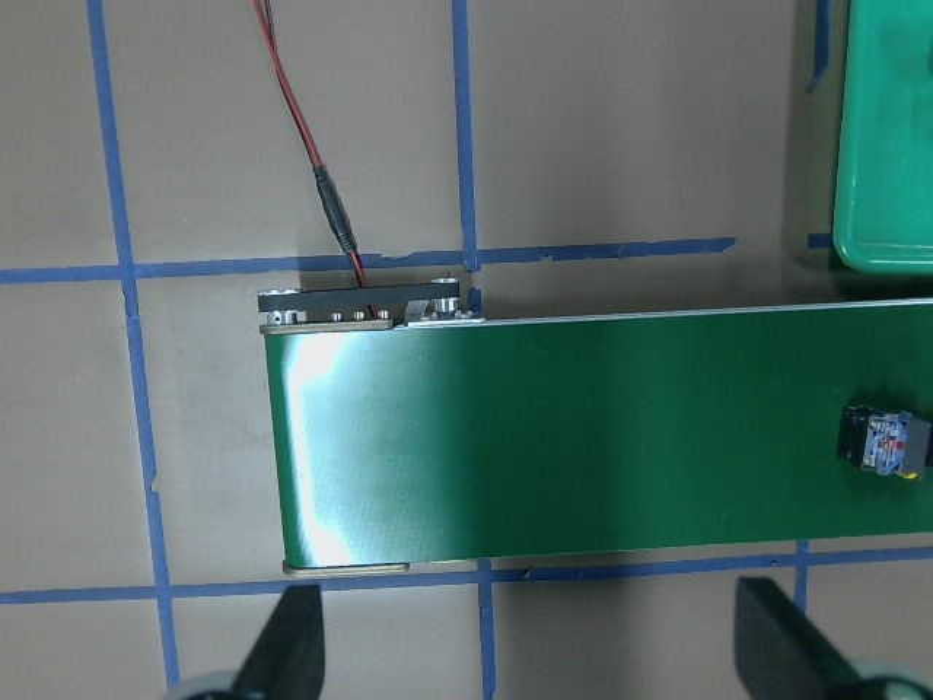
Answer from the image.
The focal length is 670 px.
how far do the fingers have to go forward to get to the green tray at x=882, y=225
32.4 centimeters.
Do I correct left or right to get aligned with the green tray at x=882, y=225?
Confirmed: right.
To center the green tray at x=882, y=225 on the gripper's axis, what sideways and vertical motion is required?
It's 27.7 centimeters right and 11.3 centimeters up in the gripper's frame.
